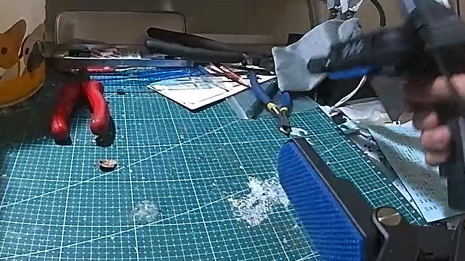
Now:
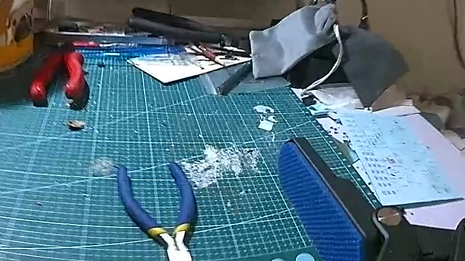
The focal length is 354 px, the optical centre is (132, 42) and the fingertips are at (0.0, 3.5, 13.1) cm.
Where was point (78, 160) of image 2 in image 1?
[117, 207]
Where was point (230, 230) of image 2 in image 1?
out of view
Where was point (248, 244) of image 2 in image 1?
out of view
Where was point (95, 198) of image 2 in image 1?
[144, 250]
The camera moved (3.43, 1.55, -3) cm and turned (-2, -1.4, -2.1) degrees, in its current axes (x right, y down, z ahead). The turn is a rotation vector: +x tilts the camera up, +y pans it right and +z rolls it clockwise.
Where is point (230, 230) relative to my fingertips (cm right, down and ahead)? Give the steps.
Match in image 1: out of view, so can't triangulate
Depth ≈ 20.5 cm
Right of the camera ≈ 6.6 cm
Down from the camera ≈ 12.6 cm
From the fingertips = (right, down, depth) - fingertips = (6.6, 12.6, 20.5) - (0.0, 3.5, 13.1) = (6.6, 9.1, 7.4) cm
Between the fingers? no
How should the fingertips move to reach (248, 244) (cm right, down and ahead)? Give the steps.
Match in image 1: out of view, so can't triangulate
Depth ≈ 19.1 cm
Right of the camera ≈ 7.5 cm
Down from the camera ≈ 13.0 cm
From the fingertips = (right, down, depth) - fingertips = (7.5, 13.0, 19.1) - (0.0, 3.5, 13.1) = (7.5, 9.5, 6.0) cm
Between the fingers? no
